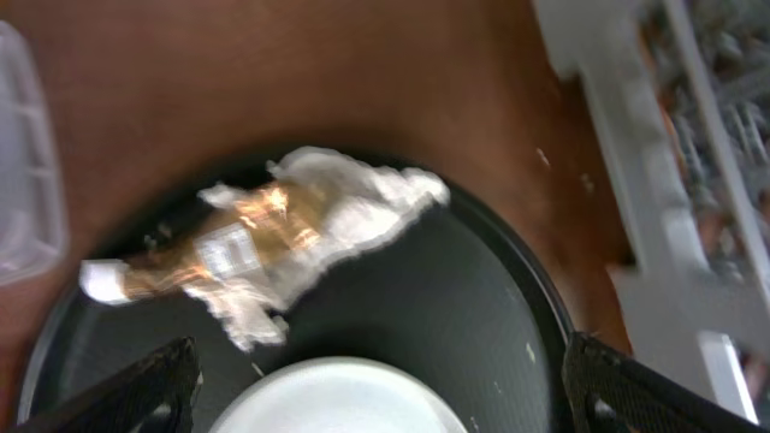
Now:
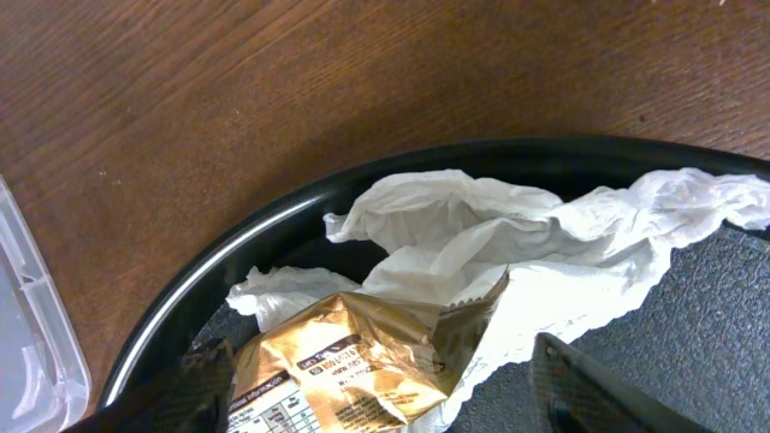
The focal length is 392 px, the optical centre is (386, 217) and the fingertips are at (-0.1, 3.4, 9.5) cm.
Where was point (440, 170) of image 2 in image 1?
[329, 148]
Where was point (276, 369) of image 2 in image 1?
[239, 221]
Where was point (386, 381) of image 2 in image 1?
[296, 227]
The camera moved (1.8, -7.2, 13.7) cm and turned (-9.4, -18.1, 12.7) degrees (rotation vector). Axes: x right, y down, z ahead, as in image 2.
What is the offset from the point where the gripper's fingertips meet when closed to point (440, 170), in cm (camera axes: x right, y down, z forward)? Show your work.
Match in image 1: (329, 148)
Lens distortion: small
Corrected for the turn = (329, 148) rotated by (9.4, 18.1, -12.7) degrees = (431, 80)
Shift in y = 80 - 170 = -90 px
Pixels from centre = 80 - 217 = -137 px
Depth = (focal length * move down - pixels from centre * move ahead) / shift = (392 * (-7.2) - (-137) * 13.7) / (-90) = (-2822.4 - (-1876.9)) / (-90) = -945.5 / (-90) = 10.5 cm
Right of the camera = (x - centre x) * depth / focal length = (440 - 386) * 10.5 / 392 = 1.4 cm
Down from the camera = (y - centre y) * depth / focal length = (170 - 217) * 10.5 / 392 = -1.3 cm
Offset = (right, down, depth) - fingertips = (1.4, -1.3, 10.5) - (-0.1, 3.4, 9.5) = (1.5, -4.7, 1.0) cm
Would the fingertips close on that exact spot? no
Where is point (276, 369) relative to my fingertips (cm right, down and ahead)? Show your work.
Match in image 1: (239, 221)
Lens distortion: small
Corrected for the turn = (239, 221) rotated by (9.4, 18.1, -12.7) degrees = (365, 175)
Shift in y = 175 - 369 = -194 px
Pixels from centre = 175 - 217 = -42 px
Depth = (focal length * move down - pixels from centre * move ahead) / shift = (392 * (-7.2) - (-42) * 13.7) / (-194) = (-2822.4 - (-575.4)) / (-194) = -2247 / (-194) = 11.6 cm
Right of the camera = (x - centre x) * depth / focal length = (276 - 386) * 11.6 / 392 = -3.3 cm
Down from the camera = (y - centre y) * depth / focal length = (369 - 217) * 11.6 / 392 = 4.5 cm
Offset = (right, down, depth) - fingertips = (-3.3, 4.5, 11.6) - (-0.1, 3.4, 9.5) = (-3.2, 1.1, 2.1) cm
Would the fingertips close on that exact spot? no
